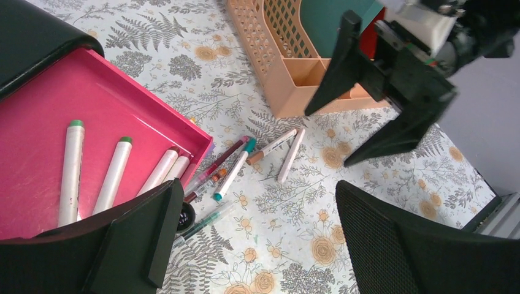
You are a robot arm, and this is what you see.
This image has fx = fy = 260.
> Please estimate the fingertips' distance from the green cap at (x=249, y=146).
The gap between the jaw tips and the green cap at (x=249, y=146) is about 28.6 cm.
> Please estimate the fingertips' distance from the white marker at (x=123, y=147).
The gap between the jaw tips and the white marker at (x=123, y=147) is about 16.0 cm.
